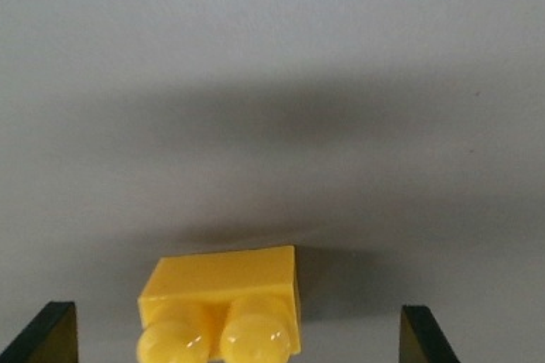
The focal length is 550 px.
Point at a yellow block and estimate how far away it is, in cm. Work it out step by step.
Location: (225, 307)
Endpoints: (141, 322), (298, 310)
Size in the image = √((298 - 141)² + (322 - 310)²) = 157 px
Physical size ≈ 6.3 cm
Depth = focal length · physical size / size in the image = 550 · 6.3 / 157 = 22.1 cm
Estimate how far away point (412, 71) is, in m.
0.230
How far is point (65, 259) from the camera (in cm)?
25.1
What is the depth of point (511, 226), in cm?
24.3
